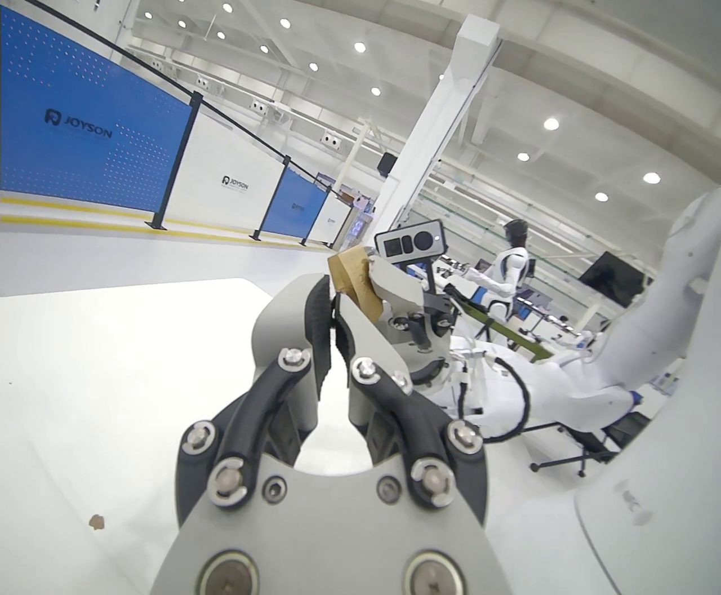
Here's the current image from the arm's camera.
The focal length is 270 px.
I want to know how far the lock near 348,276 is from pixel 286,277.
Close to 2.86 m.
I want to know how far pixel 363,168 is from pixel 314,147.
Close to 1.14 m.
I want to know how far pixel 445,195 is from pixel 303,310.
Close to 6.52 m.
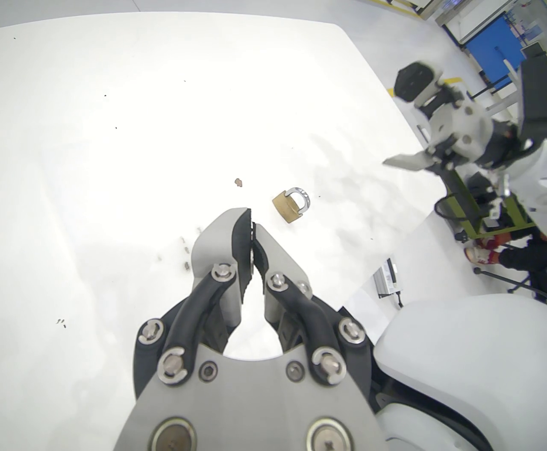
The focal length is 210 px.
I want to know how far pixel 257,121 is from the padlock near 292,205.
Close to 0.17 m.
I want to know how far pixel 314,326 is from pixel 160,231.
Close to 0.22 m.
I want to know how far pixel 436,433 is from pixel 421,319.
Close to 0.13 m.
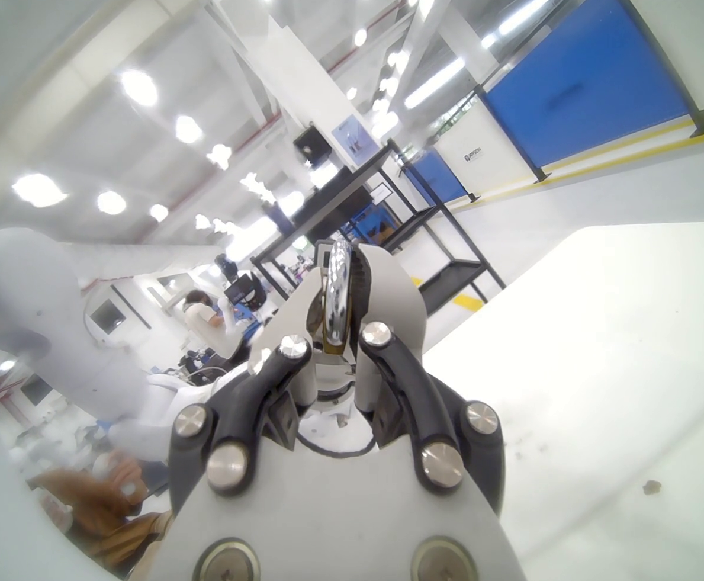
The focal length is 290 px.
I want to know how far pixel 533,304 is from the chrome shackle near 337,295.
Close to 0.53 m.
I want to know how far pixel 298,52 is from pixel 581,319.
Close to 4.53 m.
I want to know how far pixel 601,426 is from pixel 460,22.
Close to 5.42 m.
